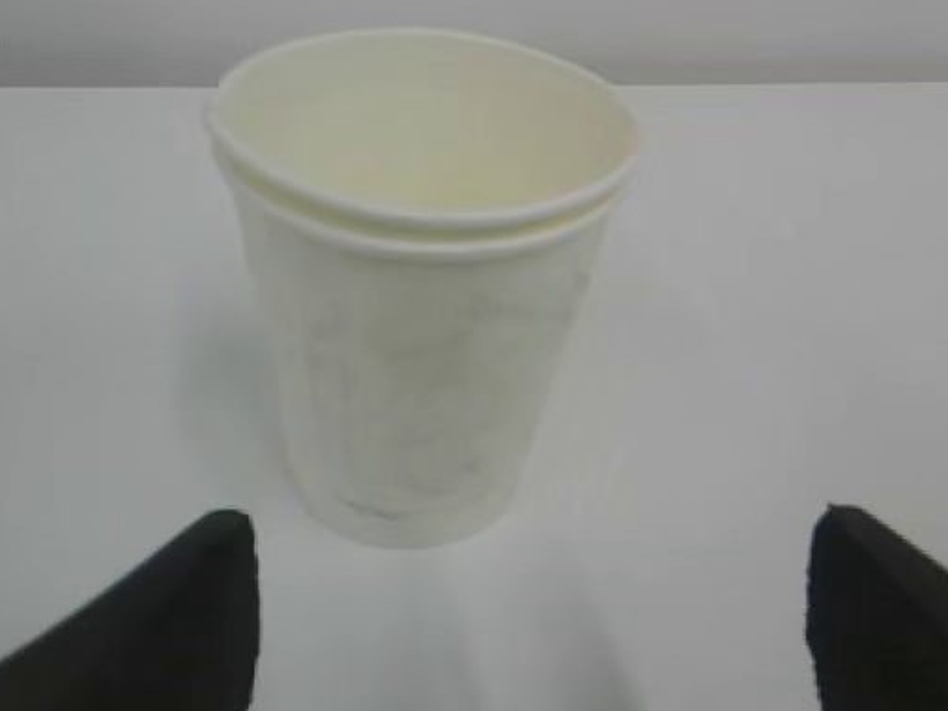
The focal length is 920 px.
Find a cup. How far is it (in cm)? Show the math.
Position in the image: (429, 178)
Edges: (399, 30), (510, 494)
Span in pixels = sqrt((510 - 399)^2 + (494 - 30)^2) = 477 px
Physical span ≈ 9.6 cm
Depth = focal length * physical span / span in pixels = 920 * 9.6 / 477 = 18.5 cm
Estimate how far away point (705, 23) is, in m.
0.415
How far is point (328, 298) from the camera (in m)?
0.144
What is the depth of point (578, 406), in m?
0.230
